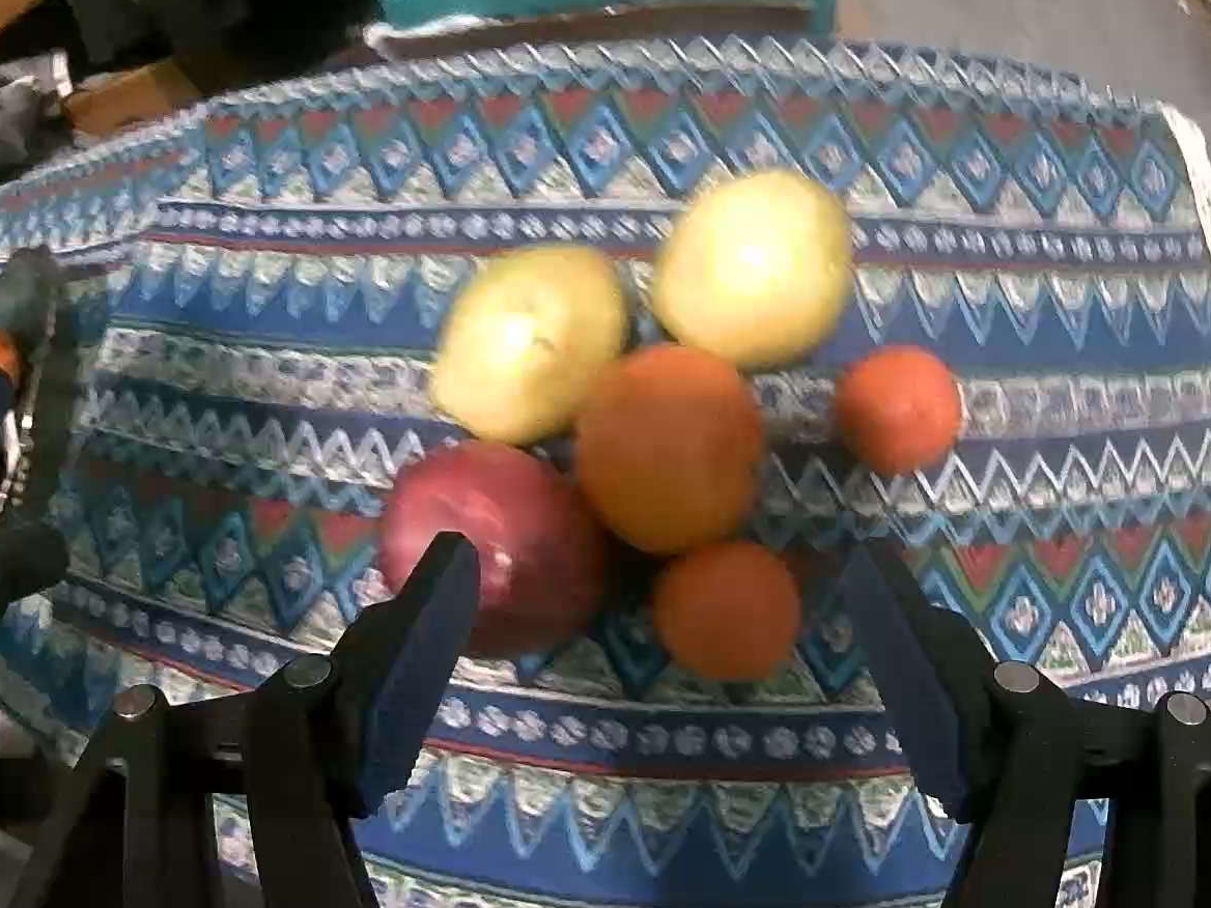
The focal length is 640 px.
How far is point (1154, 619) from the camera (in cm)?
18.8
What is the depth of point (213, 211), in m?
0.275
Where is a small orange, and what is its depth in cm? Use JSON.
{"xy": [729, 601], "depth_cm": 17.9}
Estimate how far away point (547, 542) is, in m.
0.175
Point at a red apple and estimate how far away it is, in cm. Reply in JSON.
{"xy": [528, 521], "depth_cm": 17.5}
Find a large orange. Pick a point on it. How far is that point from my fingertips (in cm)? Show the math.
Where the fingertips would meet: pixel (664, 562), depth ~ 12.9 cm
Large orange: pixel (672, 447), depth ~ 18.5 cm
Ahead = object depth - fingertip depth = 18.5 - 12.9 = 5.6 cm
Right of the fingertips ~ 0.3 cm
Down from the fingertips ~ -1.9 cm
Distance = sqrt(ahead**2 + right**2 + down**2) = sqrt(5.6**2 + 0.3**2 + (-1.9)**2) = 5.9 cm
